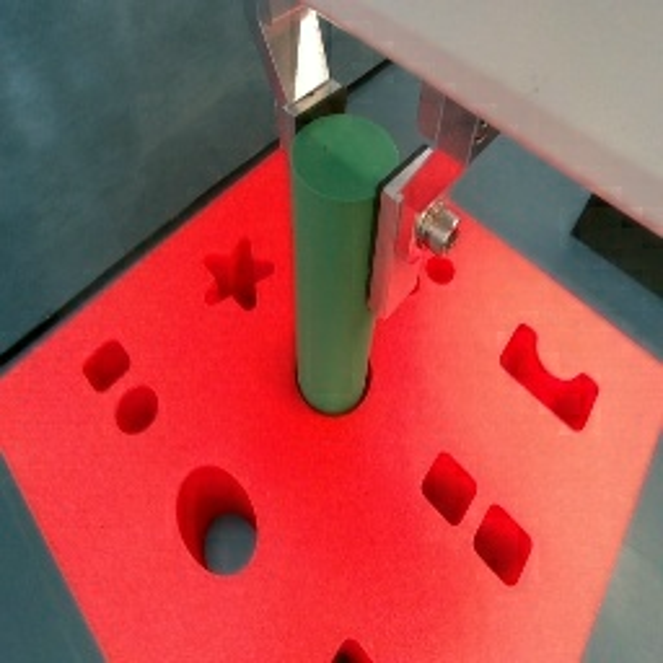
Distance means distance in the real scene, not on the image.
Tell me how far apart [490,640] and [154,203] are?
0.272 metres

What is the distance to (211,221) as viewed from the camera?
0.743 ft

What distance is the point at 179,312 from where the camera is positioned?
0.654ft

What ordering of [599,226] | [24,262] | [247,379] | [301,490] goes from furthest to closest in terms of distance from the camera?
[599,226] > [24,262] > [247,379] > [301,490]

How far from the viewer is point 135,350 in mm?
189

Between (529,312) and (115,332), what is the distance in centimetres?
20.5

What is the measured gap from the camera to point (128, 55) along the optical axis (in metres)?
0.268

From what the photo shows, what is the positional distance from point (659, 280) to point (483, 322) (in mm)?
167

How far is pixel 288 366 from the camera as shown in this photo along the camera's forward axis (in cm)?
18.8

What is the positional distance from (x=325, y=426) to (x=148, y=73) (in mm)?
227

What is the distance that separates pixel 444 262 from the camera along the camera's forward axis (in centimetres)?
22.0

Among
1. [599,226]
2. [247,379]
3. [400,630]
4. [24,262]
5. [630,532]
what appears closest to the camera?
[400,630]

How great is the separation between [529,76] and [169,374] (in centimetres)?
16.5

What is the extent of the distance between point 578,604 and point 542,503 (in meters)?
0.028

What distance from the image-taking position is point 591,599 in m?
0.148

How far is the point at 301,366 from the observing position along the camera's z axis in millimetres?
169

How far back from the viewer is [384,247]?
0.117 metres

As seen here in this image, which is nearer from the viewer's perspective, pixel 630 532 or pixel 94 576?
pixel 94 576

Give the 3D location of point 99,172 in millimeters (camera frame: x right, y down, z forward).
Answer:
(-146, -80, 263)

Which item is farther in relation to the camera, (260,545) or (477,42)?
(260,545)

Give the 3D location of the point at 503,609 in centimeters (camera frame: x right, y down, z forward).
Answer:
(6.5, 7.5, 14.5)

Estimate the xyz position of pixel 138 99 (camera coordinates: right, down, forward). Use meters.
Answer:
(-0.126, -0.120, 0.273)

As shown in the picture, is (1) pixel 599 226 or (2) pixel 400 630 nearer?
(2) pixel 400 630
